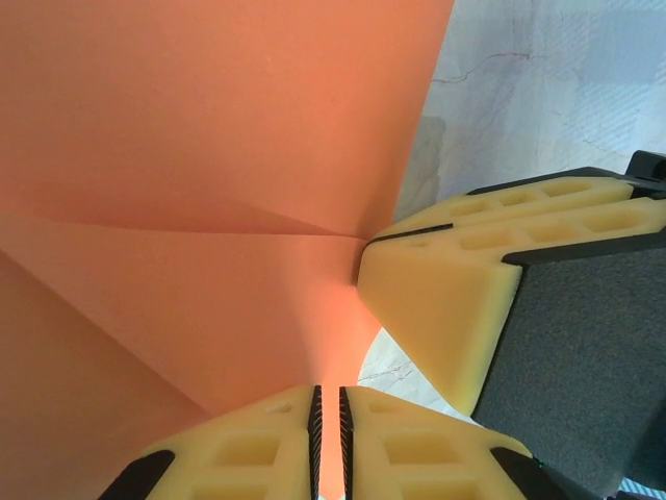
- Find the real distance, not the image one, between the point at (447, 18) and the point at (503, 163).
A: 31 mm B: 63 mm
- B
- What is the distance between the camera and the point at (509, 108)?
A: 274 mm B: 134 mm
- B
- What's the distance from my viewpoint to the point at (447, 18)?
A: 44 mm B: 97 mm
- B
- which is nearer, the point at (365, 322) or the point at (50, 452)
A: the point at (365, 322) B: the point at (50, 452)
- B
- Depth estimate for the point at (487, 415), please.
A: 39 mm B: 83 mm C: 175 mm D: 369 mm
- B
